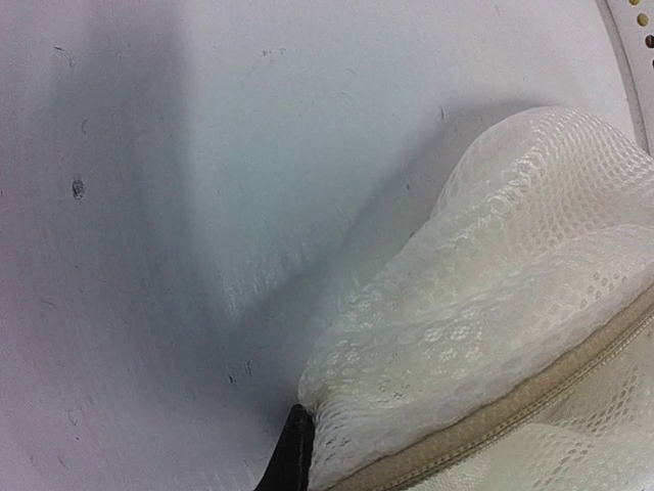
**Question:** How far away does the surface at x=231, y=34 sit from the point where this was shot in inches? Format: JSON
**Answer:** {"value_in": 3.3}

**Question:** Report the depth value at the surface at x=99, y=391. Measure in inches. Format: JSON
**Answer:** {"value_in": 3.1}

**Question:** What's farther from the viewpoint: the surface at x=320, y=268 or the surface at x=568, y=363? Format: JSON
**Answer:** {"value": "surface at x=320, y=268"}

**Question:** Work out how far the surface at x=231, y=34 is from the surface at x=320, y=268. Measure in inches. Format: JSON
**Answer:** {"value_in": 2.7}

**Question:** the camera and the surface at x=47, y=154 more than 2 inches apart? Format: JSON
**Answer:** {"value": true}

